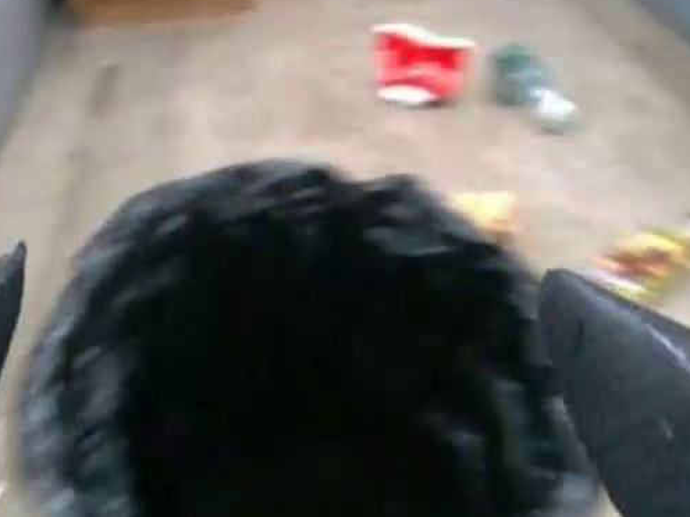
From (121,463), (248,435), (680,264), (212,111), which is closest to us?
(121,463)

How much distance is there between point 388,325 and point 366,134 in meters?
0.711

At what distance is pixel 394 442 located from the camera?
443mm

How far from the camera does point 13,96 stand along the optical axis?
1117 mm

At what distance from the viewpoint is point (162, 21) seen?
1.479 meters

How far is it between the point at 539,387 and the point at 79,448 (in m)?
0.221

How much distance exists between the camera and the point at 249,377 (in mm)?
449

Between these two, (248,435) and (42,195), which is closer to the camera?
(248,435)

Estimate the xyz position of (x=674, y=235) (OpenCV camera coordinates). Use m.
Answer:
(0.397, -0.020, 0.915)

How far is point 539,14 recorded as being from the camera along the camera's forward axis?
4.906 feet

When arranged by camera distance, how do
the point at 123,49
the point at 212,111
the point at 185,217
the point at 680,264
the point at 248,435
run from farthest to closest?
the point at 123,49 → the point at 212,111 → the point at 680,264 → the point at 248,435 → the point at 185,217

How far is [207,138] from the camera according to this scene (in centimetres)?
110.0

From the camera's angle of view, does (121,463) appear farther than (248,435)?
No

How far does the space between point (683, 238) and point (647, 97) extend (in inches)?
14.53

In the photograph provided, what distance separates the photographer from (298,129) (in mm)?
1120

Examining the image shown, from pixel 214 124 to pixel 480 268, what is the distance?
824mm

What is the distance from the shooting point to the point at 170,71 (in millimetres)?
1293

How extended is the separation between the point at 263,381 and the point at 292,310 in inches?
1.76

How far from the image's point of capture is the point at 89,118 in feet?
3.757

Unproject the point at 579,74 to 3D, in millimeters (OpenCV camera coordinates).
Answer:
(401, -240, 1281)

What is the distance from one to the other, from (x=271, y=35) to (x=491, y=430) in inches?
45.10

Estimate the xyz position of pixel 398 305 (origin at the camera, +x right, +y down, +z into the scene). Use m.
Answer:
(0.030, 0.021, 0.419)
